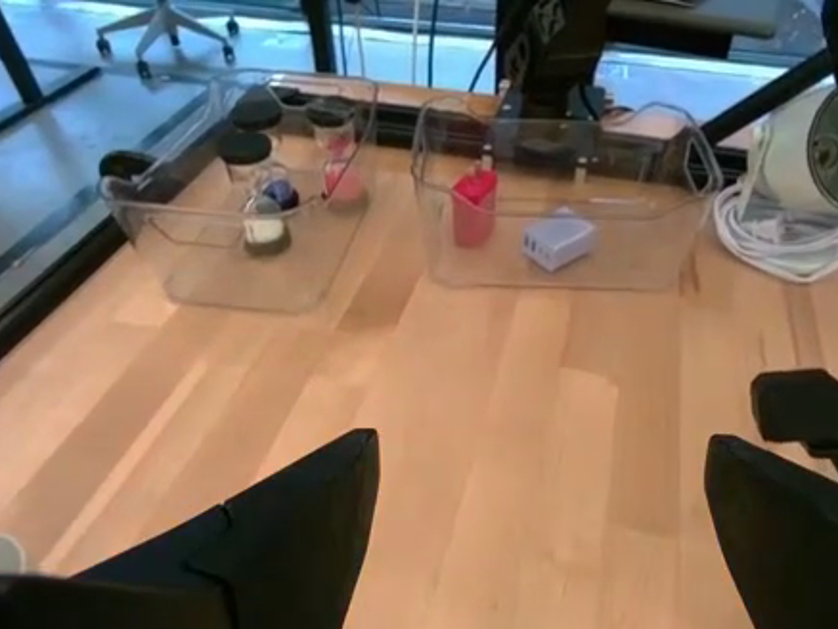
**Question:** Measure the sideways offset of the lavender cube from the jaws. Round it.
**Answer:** 2 inches to the right

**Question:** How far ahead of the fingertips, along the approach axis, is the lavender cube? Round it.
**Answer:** Approximately 17 inches

